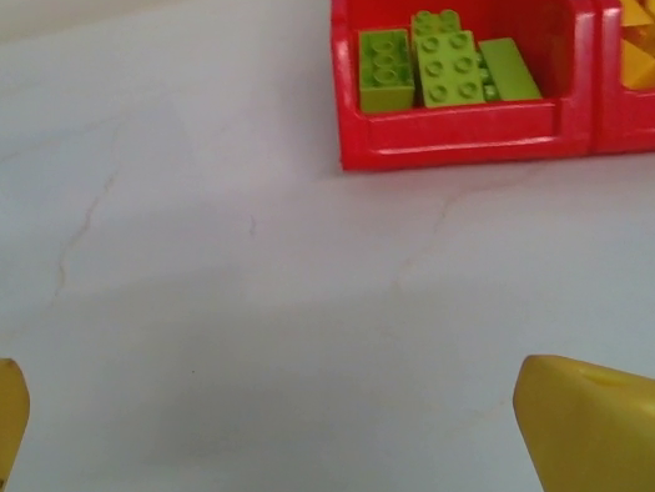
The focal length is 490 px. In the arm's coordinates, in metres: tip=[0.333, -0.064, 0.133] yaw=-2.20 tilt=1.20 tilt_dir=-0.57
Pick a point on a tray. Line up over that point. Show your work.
Tray: at (459, 134)
Going straight down, the gripper lands: below the picture
Error right in the picture ≈ 0.085 m
Error up in the picture ≈ 0.151 m
Picture right, in the arm's axes = (cos(yaw), sin(yaw)) = (cos(-2.20), sin(-2.20)) = (-0.589, -0.808)
Picture up, in the arm's axes = (-sin(yaw), cos(yaw)) = (0.808, -0.589)
Move = error right × picture right + error up × picture up = 0.085 × (-0.589, -0.808) + 0.151 × (0.808, -0.589) = (0.072, -0.158) m
New position = tip + move = (0.333, -0.064) + (0.072, -0.158) = (0.405, -0.222) m
Distance to move = √(0.072² + (-0.158)²) = 0.174 m
Lined up already (within 0.02 m)? 0.174 ≥ 0.02, so no
